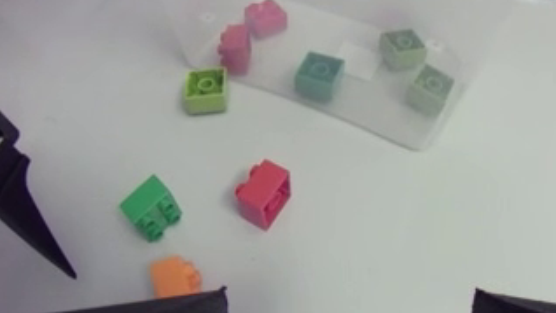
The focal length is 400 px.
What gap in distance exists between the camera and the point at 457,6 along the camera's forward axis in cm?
17.1

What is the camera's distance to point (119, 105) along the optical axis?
33.6cm

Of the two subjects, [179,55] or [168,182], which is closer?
[168,182]

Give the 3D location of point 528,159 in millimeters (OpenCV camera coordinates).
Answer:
(203, -1, 279)

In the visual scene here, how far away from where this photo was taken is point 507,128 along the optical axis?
29.8 centimetres

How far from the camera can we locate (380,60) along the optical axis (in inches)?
9.19

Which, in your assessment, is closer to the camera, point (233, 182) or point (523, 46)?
point (233, 182)

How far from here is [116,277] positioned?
0.810 ft

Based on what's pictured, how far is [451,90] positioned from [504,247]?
0.388 feet

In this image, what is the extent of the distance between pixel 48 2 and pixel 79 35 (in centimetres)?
14.7

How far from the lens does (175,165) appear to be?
0.295 meters

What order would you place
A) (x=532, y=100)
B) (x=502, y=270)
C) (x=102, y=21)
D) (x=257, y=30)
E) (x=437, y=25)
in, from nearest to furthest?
(x=437, y=25) < (x=502, y=270) < (x=257, y=30) < (x=532, y=100) < (x=102, y=21)

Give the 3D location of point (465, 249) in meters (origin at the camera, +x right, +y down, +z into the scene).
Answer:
(0.126, 0.062, 0.241)

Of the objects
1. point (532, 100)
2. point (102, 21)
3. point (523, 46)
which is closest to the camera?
point (532, 100)

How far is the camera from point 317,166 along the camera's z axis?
286 mm

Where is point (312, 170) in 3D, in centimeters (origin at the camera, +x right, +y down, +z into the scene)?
(2.4, 1.0, 28.5)

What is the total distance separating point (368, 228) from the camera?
256 millimetres

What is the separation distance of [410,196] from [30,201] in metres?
0.243

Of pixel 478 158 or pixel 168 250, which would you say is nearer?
pixel 168 250

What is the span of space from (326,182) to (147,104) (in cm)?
17.2

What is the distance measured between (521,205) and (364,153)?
0.128 metres

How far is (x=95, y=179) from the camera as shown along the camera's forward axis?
0.964ft

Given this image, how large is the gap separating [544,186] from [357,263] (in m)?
0.168
